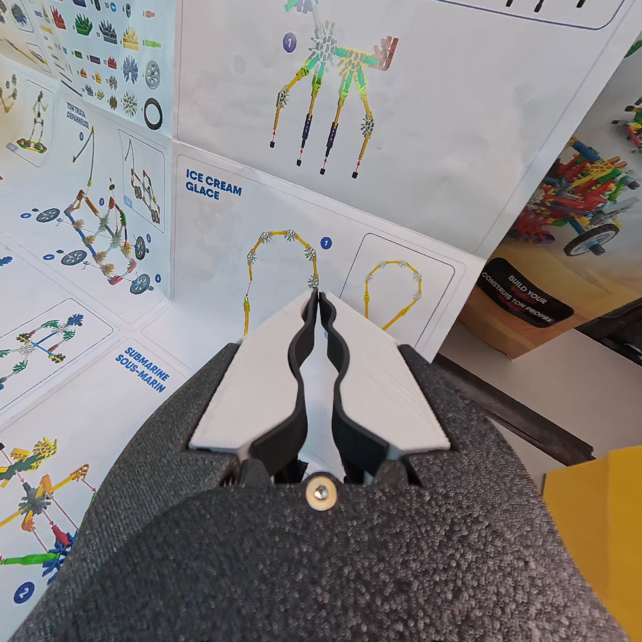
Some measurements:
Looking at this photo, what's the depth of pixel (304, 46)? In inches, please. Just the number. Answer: 4.9
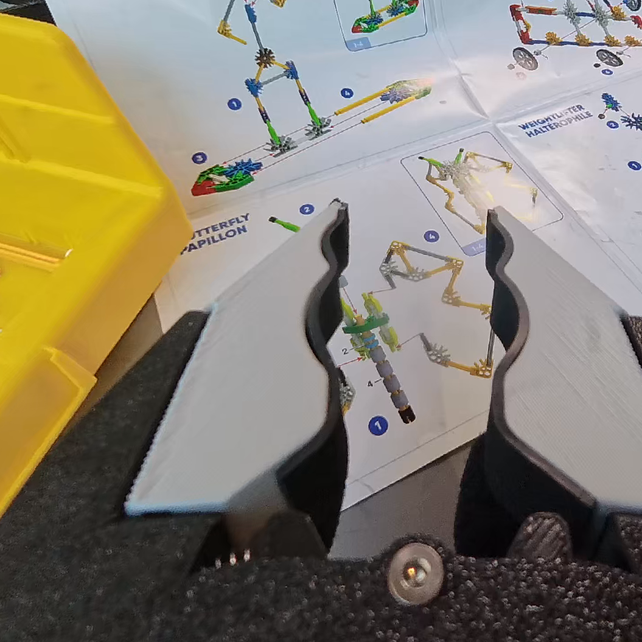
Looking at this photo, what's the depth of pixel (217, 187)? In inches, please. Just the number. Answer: 9.7
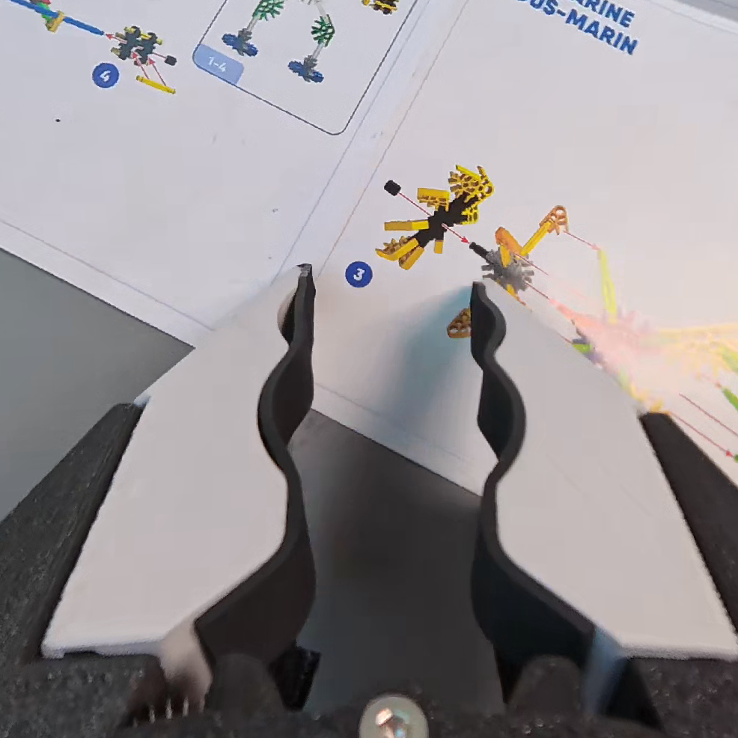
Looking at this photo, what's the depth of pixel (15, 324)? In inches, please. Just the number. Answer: 5.8
